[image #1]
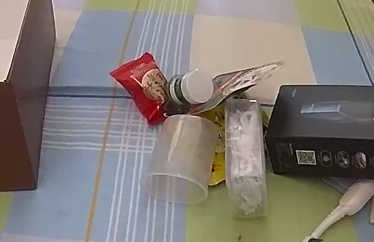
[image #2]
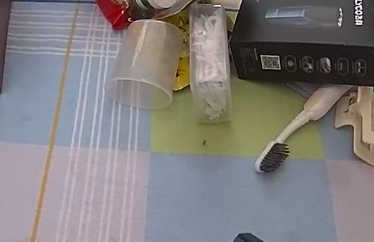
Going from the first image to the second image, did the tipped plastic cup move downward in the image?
no
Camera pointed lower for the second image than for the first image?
yes
